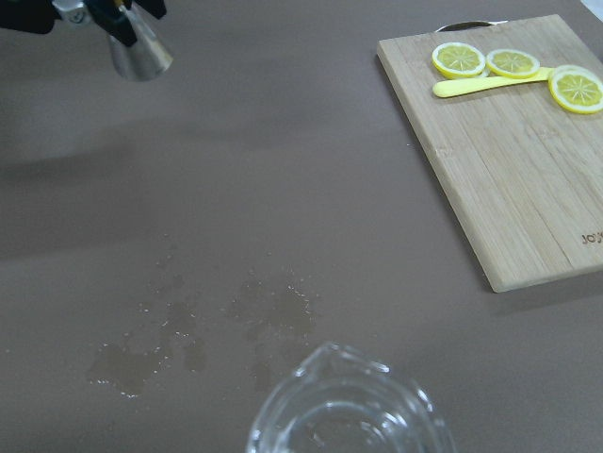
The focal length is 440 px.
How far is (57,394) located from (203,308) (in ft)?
0.396

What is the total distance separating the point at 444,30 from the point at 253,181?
0.332m

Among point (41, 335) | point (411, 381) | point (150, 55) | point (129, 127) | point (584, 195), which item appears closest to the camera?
point (150, 55)

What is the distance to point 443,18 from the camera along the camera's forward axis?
1.883 ft

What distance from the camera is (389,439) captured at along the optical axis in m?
0.299

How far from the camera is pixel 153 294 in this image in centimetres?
36.5

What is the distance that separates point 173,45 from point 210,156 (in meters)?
0.197

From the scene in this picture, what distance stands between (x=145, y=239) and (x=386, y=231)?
219mm

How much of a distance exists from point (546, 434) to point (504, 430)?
0.097 ft

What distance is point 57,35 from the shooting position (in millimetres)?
561

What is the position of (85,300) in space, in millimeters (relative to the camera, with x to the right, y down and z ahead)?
(-181, 63, 363)

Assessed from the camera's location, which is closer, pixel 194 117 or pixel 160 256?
pixel 160 256

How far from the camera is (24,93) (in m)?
0.501

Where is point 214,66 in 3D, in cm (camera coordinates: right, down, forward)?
(-10.7, -19.1, 52.5)

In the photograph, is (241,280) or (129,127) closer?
(241,280)

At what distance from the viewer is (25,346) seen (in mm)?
342

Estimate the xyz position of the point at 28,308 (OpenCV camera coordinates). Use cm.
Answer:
(-22.7, 6.9, 35.9)

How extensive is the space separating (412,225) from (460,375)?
13.6 cm

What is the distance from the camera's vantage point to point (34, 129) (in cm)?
47.0

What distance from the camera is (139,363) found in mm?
334

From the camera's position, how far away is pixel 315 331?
34.7cm

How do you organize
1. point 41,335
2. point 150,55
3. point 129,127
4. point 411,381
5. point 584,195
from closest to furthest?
1. point 150,55
2. point 411,381
3. point 41,335
4. point 584,195
5. point 129,127
